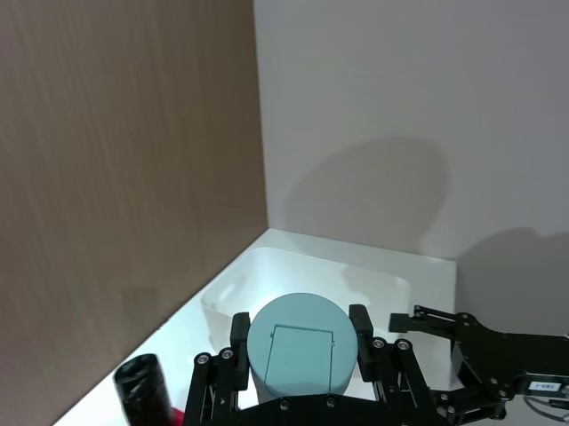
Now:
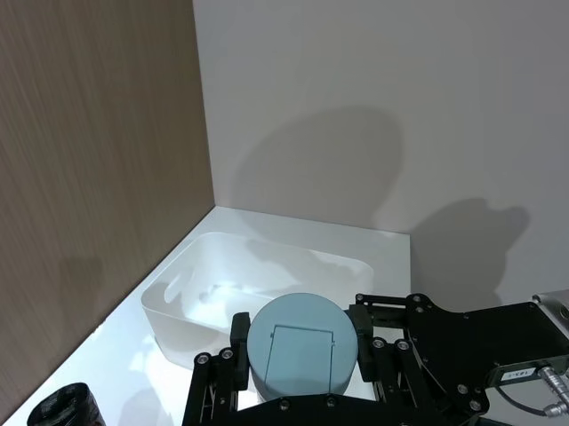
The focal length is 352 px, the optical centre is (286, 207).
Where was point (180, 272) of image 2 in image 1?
[234, 279]
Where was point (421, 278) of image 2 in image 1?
[470, 306]
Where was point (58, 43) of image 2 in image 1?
[150, 86]
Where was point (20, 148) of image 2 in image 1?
[117, 168]
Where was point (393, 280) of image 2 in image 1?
[436, 302]
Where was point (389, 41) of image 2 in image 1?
[432, 76]
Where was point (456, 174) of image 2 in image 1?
[503, 201]
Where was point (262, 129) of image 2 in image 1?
[313, 157]
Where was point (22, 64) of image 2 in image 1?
[124, 103]
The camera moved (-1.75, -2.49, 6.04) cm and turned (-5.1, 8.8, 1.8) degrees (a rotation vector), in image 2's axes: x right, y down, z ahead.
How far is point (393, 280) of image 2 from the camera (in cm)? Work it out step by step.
Same point in image 1: (436, 302)
Lens distortion: small
Corrected for the turn = (436, 302) rotated by (5.1, -8.8, -1.8) degrees = (376, 262)
Disparity in y = 262 − 280 = -18 px
Pixels from centre = 262 − 207 = 55 px
Depth = (focal length × move down − pixels from centre × move ahead) ÷ disparity = (352 × (-2.49) − 55 × 6.04) ÷ (-18) = (-876.48 − 332.2) ÷ (-18) = -1208.68 ÷ (-18) = 67.1 cm
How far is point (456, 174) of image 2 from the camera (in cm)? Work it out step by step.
Same point in image 1: (503, 201)
Lens distortion: small
Corrected for the turn = (503, 201) rotated by (5.1, -8.8, -1.8) degrees = (435, 166)
Disparity in x = 435 − 456 = -21 px
Pixels from centre = 435 − 286 = 149 px
Depth = (focal length × move right − pixels from centre × move ahead) ÷ disparity = (352 × (-1.75) − 149 × 6.04) ÷ (-21) = (-616 − 899.96) ÷ (-21) = -1515.96 ÷ (-21) = 72.2 cm
